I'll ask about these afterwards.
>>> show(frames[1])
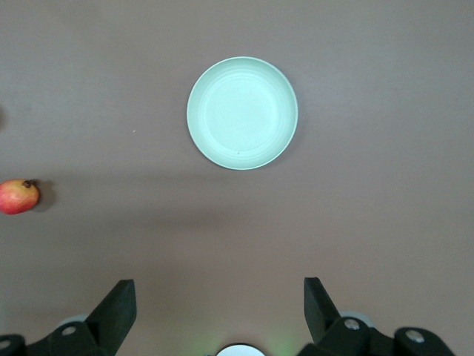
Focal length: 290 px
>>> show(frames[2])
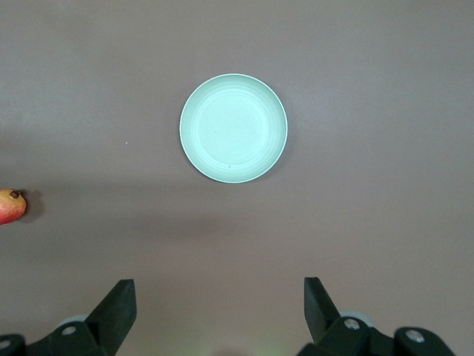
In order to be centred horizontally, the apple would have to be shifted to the right.
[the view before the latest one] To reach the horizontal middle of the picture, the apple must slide right.
